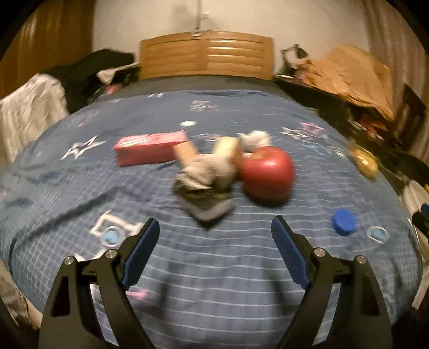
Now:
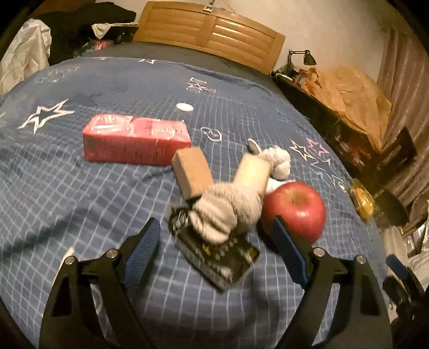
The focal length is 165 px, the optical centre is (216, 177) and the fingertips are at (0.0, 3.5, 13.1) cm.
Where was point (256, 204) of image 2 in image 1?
[229, 165]
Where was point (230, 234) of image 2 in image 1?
[211, 185]
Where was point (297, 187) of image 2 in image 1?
[263, 150]
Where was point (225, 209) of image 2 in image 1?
[202, 168]
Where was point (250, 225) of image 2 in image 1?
[226, 179]
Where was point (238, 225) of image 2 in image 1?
[217, 179]
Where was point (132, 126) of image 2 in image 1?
[147, 139]
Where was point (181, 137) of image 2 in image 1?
[180, 139]
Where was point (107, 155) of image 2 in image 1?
[132, 159]
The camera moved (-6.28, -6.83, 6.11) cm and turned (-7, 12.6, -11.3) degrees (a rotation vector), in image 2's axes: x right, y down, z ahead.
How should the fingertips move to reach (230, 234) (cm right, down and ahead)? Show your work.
Same point in image 1: (211, 185)
Lens distortion: small
With the camera's turn undone = (211, 185) rotated by (7, -12.6, 11.3) degrees = (174, 160)
Disparity in y = 160 - 234 = -74 px
Pixels from centre = 160 - 177 = -17 px
Depth = (focal length * move down - pixels from centre * move ahead) / disparity = (165 * (-6.83) - (-17) * 6.11) / (-74) = (-1126.95 - (-103.87)) / (-74) = -1023.08 / (-74) = 13.8 cm
Right of the camera ≈ 1.2 cm
Down from the camera ≈ 5.0 cm
From the fingertips = (right, down, depth) - fingertips = (1.2, 5.0, 13.8) - (0.0, 3.5, 13.1) = (1.2, 1.5, 0.7) cm
Between the fingers? maybe
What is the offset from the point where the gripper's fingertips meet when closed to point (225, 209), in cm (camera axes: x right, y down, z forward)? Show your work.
Same point in image 1: (202, 168)
Lens distortion: small
With the camera's turn undone = (202, 168) rotated by (7, -12.6, 11.3) degrees = (168, 140)
Disparity in y = 140 - 209 = -69 px
Pixels from centre = 140 - 177 = -37 px
Depth = (focal length * move down - pixels from centre * move ahead) / disparity = (165 * (-6.83) - (-37) * 6.11) / (-69) = (-1126.95 - (-226.07)) / (-69) = -900.88 / (-69) = 13.1 cm
Right of the camera = (x - centre x) * depth / focal length = (225 - 216) * 13.1 / 165 = 0.7 cm
Down from the camera = (y - centre y) * depth / focal length = (209 - 177) * 13.1 / 165 = 2.5 cm
From the fingertips = (right, down, depth) - fingertips = (0.7, 2.5, 13.1) - (0.0, 3.5, 13.1) = (0.7, -1.0, 0.0) cm
Between the fingers? yes
